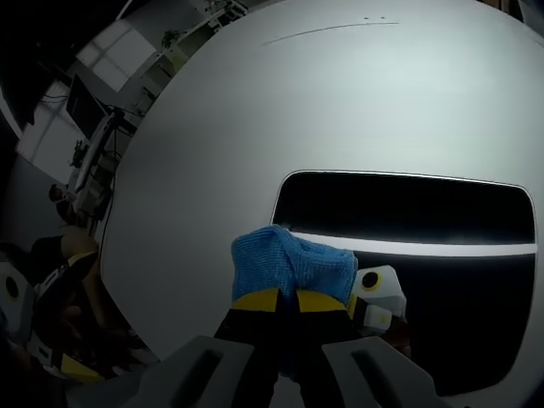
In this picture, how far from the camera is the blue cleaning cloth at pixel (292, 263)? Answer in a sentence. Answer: It's 10.6 cm away.
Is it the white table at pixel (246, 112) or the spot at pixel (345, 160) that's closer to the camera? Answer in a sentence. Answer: That would be the spot at pixel (345, 160).
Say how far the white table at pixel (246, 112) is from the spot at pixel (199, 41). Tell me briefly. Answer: Somewhere around 403.5 cm.
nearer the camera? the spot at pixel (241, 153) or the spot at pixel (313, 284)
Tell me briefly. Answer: the spot at pixel (313, 284)
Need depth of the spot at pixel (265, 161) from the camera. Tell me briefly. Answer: Depth: 19.3 cm.
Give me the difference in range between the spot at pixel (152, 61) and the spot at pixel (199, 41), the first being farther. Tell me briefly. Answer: Roughly 48.2 cm farther from the camera.
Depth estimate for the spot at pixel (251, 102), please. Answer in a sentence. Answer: The camera is 24.8 cm from the spot at pixel (251, 102).
